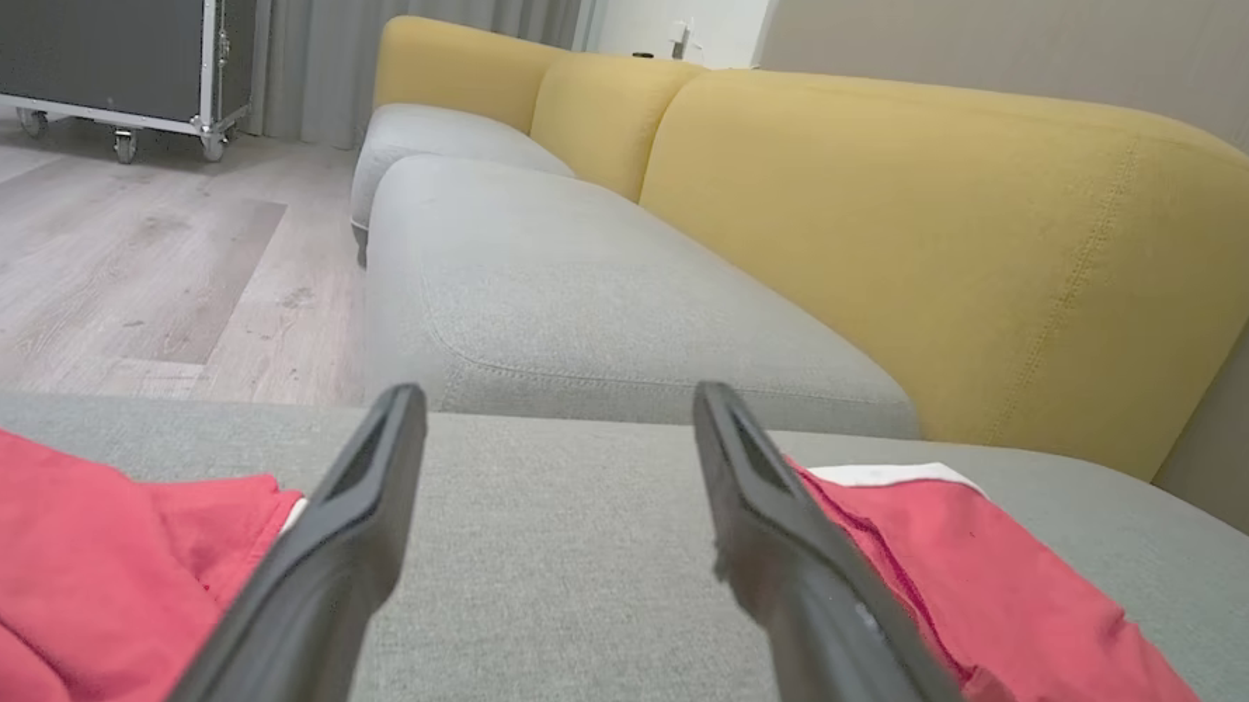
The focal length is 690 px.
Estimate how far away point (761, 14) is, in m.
1.80
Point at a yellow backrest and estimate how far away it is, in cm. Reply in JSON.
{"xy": [1025, 240], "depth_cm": 70.3}
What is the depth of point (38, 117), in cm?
231.3
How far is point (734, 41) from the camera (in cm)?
193.5
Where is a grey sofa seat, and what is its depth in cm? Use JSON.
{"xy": [557, 310], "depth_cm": 67.4}
